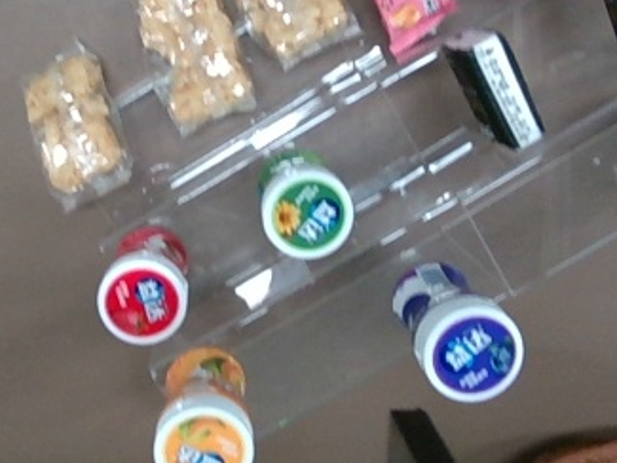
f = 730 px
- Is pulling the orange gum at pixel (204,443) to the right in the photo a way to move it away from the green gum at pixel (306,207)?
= no
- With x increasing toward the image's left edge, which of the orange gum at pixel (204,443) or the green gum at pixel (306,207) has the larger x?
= the orange gum
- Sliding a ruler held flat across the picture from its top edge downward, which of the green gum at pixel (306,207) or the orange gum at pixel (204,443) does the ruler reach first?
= the green gum
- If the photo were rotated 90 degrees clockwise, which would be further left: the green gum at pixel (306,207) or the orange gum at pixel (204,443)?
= the orange gum
